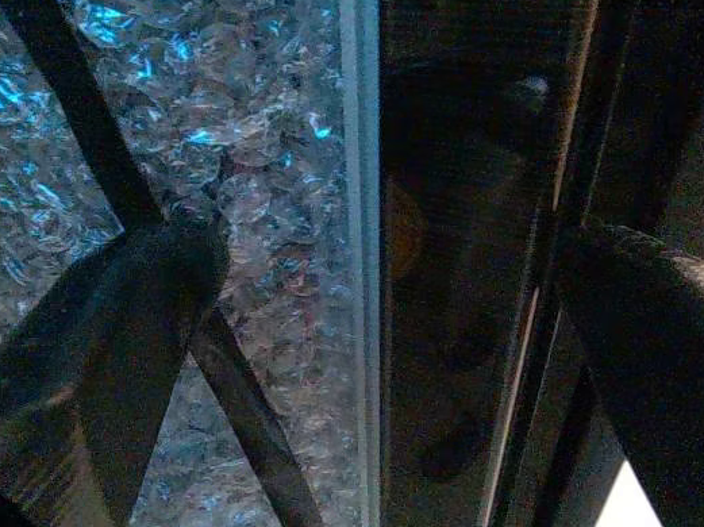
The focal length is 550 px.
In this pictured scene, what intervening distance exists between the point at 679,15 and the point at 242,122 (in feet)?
0.210

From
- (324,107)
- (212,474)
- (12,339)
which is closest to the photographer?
(12,339)

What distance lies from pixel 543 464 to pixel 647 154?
86mm

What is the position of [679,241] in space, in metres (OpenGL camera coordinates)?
(0.057, 0.004, -0.097)

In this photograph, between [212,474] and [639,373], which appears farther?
[212,474]

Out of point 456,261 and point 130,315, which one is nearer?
point 130,315

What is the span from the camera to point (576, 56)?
7.8 centimetres

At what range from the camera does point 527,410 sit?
0.419ft

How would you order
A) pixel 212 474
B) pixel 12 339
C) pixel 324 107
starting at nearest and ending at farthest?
pixel 12 339, pixel 324 107, pixel 212 474

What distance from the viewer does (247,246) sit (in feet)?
0.325

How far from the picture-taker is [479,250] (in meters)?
0.100

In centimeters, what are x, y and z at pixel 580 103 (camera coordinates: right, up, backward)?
(3.5, 2.4, -8.3)

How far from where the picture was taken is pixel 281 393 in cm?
12.4

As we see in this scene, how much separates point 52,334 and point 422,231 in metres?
0.061

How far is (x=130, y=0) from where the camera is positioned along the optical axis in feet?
0.241

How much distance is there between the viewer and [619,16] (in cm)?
7.5

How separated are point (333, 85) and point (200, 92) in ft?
0.065

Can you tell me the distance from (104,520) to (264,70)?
6.2cm

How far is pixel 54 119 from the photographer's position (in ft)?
0.273

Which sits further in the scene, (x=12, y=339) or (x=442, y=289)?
(x=442, y=289)

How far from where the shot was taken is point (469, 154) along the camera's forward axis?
0.088m

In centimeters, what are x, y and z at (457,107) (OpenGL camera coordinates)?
(1.6, 2.4, -8.3)

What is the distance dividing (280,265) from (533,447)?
0.263 ft
